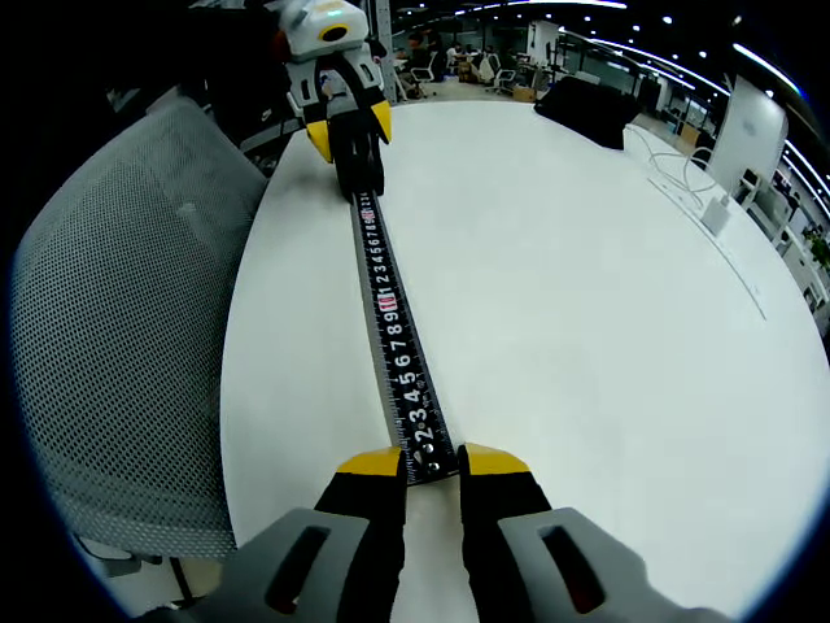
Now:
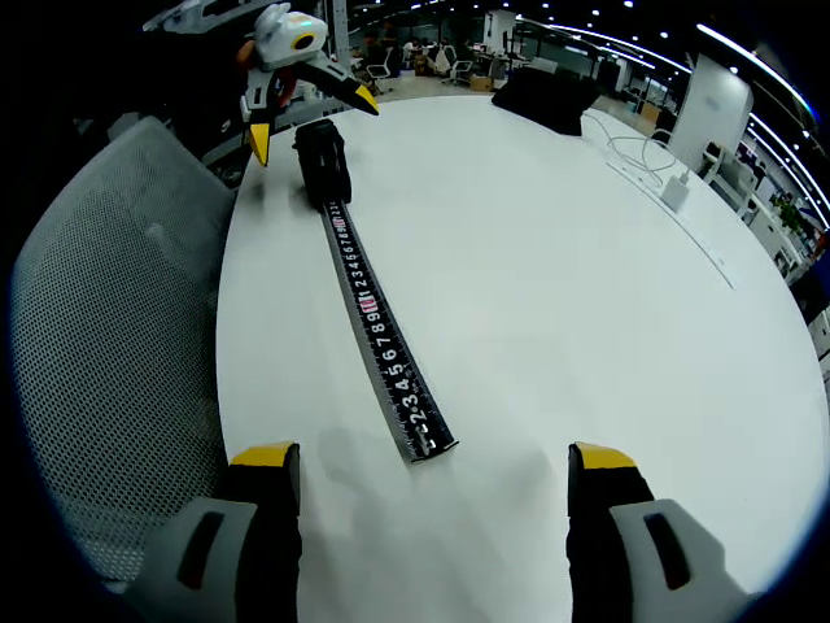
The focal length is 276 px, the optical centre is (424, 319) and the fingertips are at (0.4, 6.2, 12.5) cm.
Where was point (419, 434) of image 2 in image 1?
[422, 455]
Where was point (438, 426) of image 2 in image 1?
[445, 448]
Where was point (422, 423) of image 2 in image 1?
[427, 442]
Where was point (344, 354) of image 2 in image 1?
[354, 354]
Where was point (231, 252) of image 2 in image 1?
[256, 237]
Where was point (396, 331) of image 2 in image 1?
[413, 335]
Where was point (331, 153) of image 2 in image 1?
[364, 143]
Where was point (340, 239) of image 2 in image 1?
[366, 231]
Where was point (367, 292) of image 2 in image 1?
[388, 289]
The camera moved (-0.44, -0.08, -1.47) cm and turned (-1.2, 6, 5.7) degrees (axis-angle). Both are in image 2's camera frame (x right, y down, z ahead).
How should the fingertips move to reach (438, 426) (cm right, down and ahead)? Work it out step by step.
Same point in image 1: (445, 448)
Lens distortion: too large to triangulate
Depth ≈ 13.1 cm
Right of the camera ≈ 0.7 cm
Down from the camera ≈ 5.3 cm
From the fingertips = (right, down, depth) − fingertips = (0.7, 5.3, 13.1) − (0.4, 6.2, 12.5) = (0.3, -0.9, 0.6) cm
Is that point where the fingertips would close? maybe
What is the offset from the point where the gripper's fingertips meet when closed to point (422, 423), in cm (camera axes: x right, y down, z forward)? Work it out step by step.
Same point in image 1: (427, 442)
Lens distortion: too large to triangulate
Depth ≈ 13.2 cm
Right of the camera ≈ -0.1 cm
Down from the camera ≈ 5.2 cm
From the fingertips = (right, down, depth) − fingertips = (-0.1, 5.2, 13.2) − (0.4, 6.2, 12.5) = (-0.5, -1.0, 0.7) cm
Is that point where the fingertips would close? maybe
